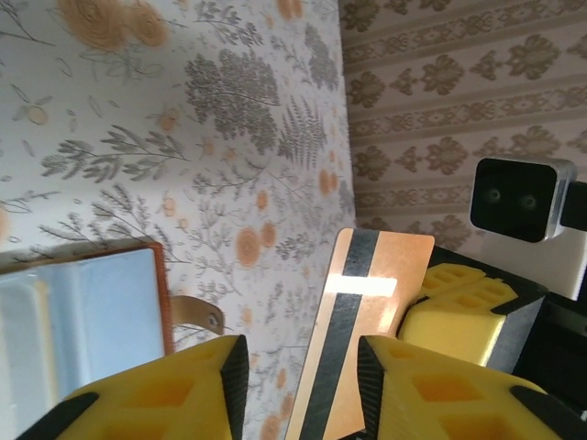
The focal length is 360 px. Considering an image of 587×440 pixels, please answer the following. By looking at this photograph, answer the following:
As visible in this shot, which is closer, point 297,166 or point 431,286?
point 431,286

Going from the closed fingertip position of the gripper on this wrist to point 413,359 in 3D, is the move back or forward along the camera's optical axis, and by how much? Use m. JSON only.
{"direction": "back", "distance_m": 0.019}

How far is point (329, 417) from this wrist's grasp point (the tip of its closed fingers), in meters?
0.06

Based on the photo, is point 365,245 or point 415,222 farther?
point 415,222

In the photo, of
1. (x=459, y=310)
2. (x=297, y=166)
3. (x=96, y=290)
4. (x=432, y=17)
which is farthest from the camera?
(x=432, y=17)

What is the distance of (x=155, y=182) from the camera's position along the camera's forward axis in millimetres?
253

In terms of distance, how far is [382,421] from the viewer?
71mm

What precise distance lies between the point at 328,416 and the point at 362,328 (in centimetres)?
3.5

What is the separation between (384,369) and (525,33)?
68.3cm

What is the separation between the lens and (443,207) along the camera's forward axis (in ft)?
2.13

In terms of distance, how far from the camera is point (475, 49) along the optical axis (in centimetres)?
59.4

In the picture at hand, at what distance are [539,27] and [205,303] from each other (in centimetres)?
64.7

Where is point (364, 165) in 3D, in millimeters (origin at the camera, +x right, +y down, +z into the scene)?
(134, -109, 707)

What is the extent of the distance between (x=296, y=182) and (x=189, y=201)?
19.4 centimetres

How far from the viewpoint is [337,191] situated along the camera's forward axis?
1.906 ft

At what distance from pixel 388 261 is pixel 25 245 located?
0.18 m

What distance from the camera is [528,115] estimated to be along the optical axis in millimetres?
573

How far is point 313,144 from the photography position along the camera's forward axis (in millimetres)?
503

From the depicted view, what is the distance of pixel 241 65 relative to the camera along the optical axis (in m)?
0.35

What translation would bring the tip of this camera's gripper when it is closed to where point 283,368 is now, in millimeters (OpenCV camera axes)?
(-16, 135, 313)

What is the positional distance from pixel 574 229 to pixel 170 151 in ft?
0.83

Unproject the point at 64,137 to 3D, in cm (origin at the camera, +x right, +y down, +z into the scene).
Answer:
(-12.9, -4.6, 19.7)

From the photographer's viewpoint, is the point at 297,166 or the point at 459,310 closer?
the point at 459,310

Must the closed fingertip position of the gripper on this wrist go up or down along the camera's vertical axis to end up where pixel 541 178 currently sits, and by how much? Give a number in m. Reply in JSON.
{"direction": "up", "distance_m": 0.055}

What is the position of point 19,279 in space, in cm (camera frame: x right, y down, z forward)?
(-13.0, 2.8, 16.6)

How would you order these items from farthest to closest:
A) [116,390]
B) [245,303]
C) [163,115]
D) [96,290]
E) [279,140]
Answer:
[279,140]
[245,303]
[163,115]
[96,290]
[116,390]

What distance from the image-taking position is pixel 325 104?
1.793 feet
